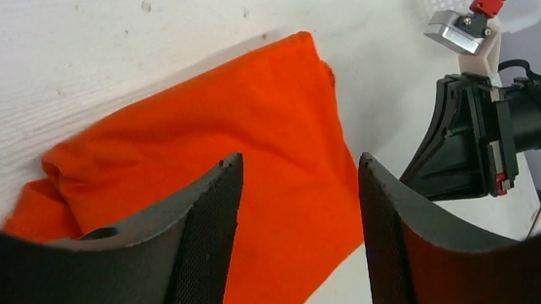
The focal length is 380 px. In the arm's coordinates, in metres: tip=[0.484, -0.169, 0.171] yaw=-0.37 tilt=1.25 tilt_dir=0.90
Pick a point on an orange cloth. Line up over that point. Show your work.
Orange cloth: pixel (267, 106)
Where the gripper would land: (153, 199)
Gap right in the image ≈ 0.071 m
Gap up in the image ≈ 0.076 m
Image right, in the arm's axes = (cos(yaw), sin(yaw)) = (cos(-0.37), sin(-0.37)) = (0.932, -0.362)
Image up, in the arm's axes = (-sin(yaw), cos(yaw)) = (0.362, 0.932)
Move = gap right × image right + gap up × image up = 0.071 × (0.932, -0.362) + 0.076 × (0.362, 0.932) = (0.094, 0.045) m
New position = tip + move = (0.484, -0.169) + (0.094, 0.045) = (0.578, -0.124) m
Length of the move = √(0.094² + 0.045²) = 0.104 m
Lined up to begin with (within 0.02 m)? 0.104 ≥ 0.02, so no
